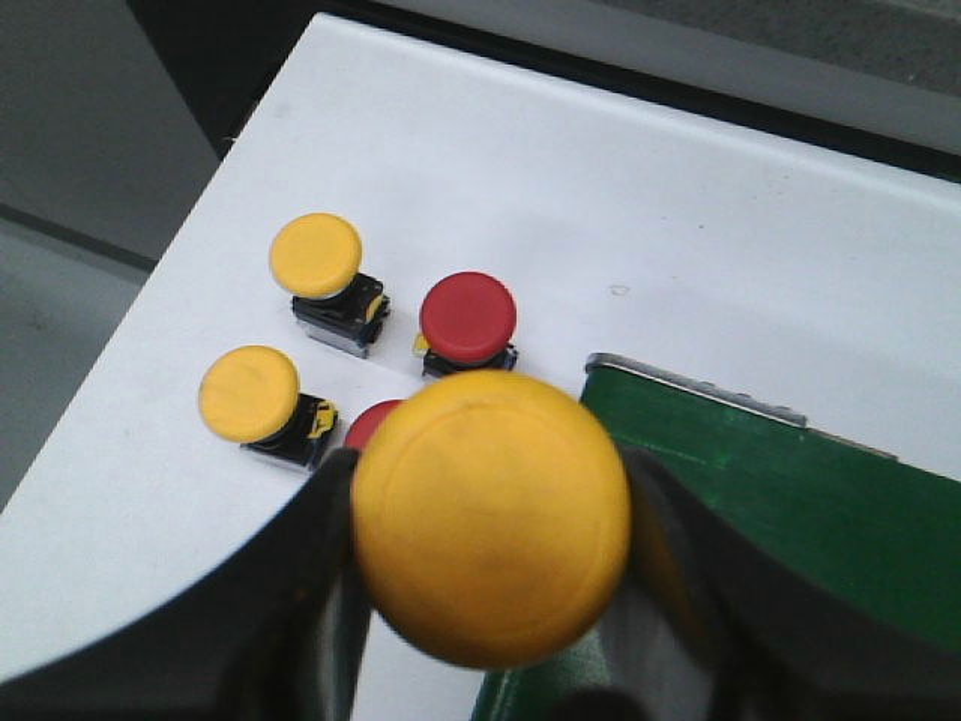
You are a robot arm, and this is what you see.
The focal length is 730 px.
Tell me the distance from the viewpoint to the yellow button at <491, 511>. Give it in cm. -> Approximately 10.0 centimeters
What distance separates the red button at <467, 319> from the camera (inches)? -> Approximately 11.2 inches
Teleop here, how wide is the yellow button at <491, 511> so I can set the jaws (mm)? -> Approximately 39 millimeters
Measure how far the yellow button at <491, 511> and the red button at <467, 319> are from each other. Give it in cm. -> Approximately 18.8 centimeters
